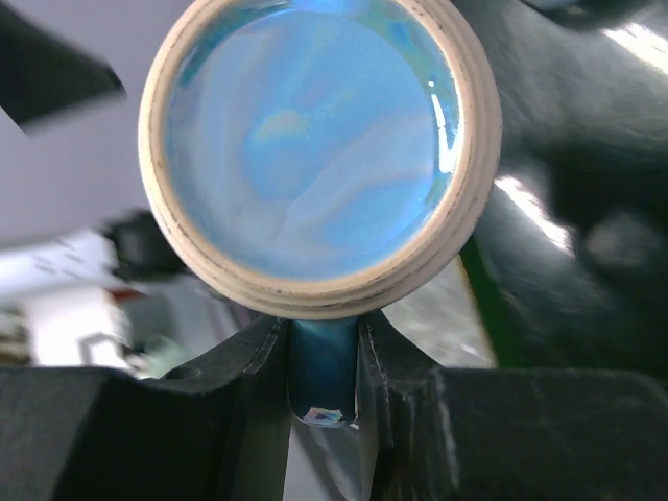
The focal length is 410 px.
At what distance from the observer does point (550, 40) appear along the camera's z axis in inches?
9.33

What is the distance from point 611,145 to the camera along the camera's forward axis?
22.1 centimetres

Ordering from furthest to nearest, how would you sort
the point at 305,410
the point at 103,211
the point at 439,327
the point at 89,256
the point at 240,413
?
the point at 103,211
the point at 89,256
the point at 439,327
the point at 305,410
the point at 240,413

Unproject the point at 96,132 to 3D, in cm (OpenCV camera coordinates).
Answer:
(-40.9, -19.4, 67.7)

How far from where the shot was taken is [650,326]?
0.714 ft

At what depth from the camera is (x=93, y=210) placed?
78.5cm

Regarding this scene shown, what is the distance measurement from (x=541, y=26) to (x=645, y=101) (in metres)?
0.075

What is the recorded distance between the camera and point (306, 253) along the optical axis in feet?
0.290

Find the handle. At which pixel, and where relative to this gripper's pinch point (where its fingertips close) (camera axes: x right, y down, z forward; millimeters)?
[325,366], offset (1, 13, -39)

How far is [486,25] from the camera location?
0.865 ft

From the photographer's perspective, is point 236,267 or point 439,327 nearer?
point 236,267

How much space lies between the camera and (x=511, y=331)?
27.7 cm

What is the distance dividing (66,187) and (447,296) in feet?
2.339

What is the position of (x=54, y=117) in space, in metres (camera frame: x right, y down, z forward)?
(-0.130, -0.059, 0.183)

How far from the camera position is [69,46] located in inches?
6.40

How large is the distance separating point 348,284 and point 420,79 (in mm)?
45

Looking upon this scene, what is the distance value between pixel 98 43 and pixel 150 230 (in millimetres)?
309

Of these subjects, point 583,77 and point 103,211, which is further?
point 103,211
